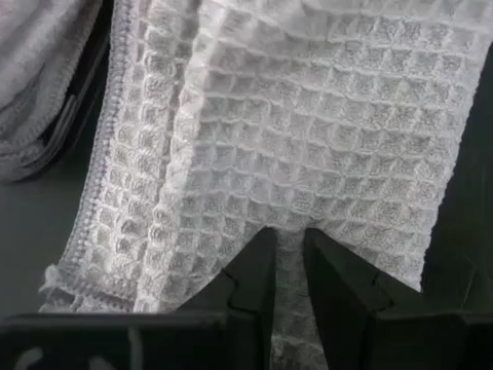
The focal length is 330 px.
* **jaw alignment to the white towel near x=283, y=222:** 0.3 centimeters left and 1.0 centimeters up.
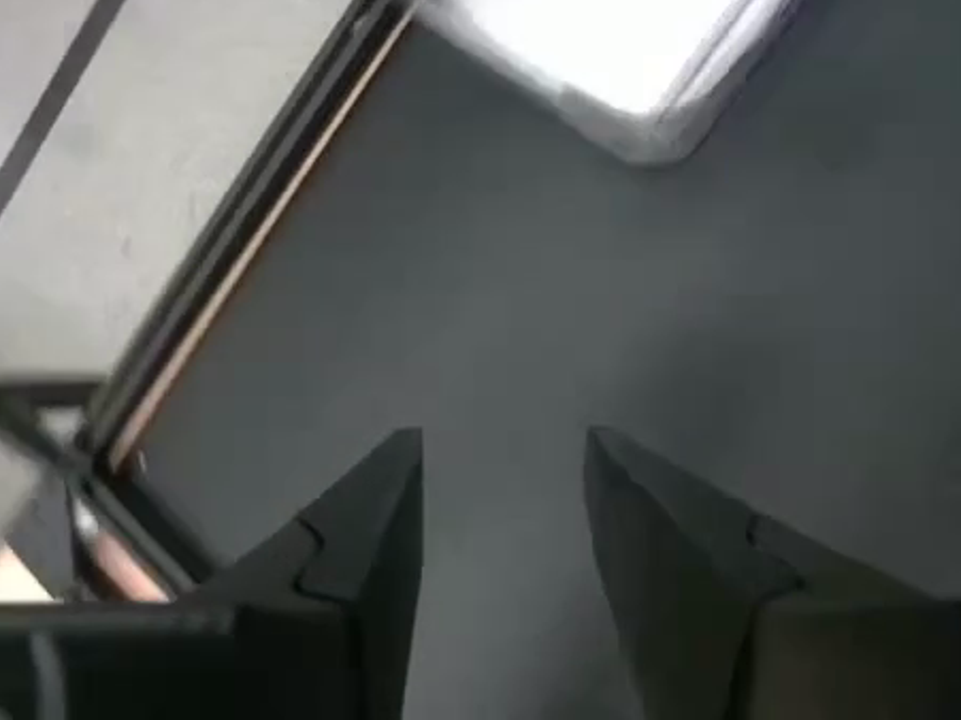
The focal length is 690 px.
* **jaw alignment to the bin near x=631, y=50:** 7.7 centimeters right and 7.5 centimeters up.
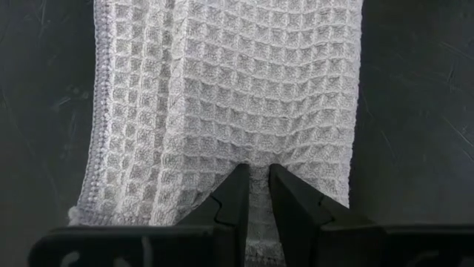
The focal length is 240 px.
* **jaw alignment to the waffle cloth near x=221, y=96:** 1.7 centimeters left and 3.7 centimeters up.
